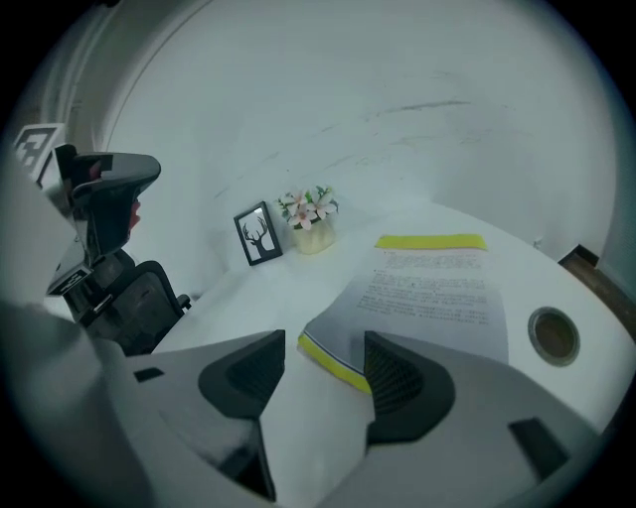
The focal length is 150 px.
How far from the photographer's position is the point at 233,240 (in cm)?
60.6

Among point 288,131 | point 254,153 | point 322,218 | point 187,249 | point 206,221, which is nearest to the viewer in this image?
point 322,218

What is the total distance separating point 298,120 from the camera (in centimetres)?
36.6

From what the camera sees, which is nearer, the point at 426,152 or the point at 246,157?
the point at 426,152

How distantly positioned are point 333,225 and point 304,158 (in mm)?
242

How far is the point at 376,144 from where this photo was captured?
37.2 cm

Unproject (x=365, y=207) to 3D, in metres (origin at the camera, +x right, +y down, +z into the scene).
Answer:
(0.148, -0.163, 0.470)

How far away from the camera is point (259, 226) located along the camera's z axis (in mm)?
529

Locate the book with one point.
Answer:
(437, 293)

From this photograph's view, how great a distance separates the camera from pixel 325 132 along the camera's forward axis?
37.6cm

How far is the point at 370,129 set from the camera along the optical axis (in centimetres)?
35.4

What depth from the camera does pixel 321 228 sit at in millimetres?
419

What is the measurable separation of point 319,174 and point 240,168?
0.29m

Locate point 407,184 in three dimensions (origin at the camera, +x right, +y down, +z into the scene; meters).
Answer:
(0.280, -0.234, 0.411)

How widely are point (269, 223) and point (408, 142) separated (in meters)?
0.53

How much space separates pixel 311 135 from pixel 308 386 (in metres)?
0.58

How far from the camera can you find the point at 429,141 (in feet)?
1.10

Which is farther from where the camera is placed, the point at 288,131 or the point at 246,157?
the point at 246,157
